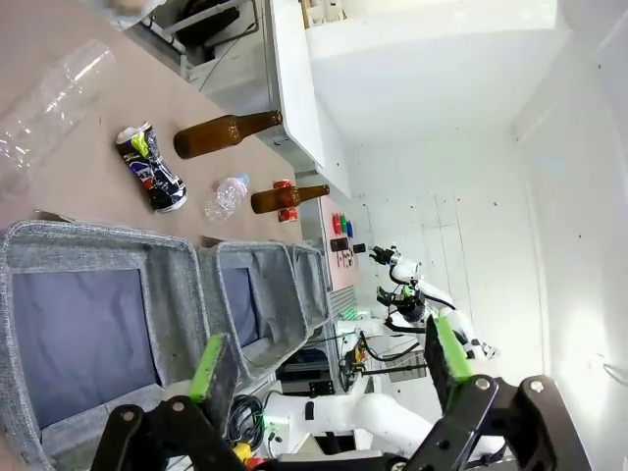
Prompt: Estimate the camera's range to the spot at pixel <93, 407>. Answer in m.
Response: 0.31

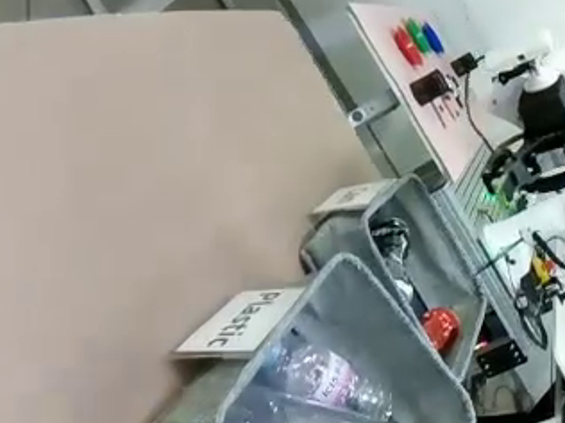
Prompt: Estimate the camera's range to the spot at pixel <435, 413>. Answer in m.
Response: 0.62

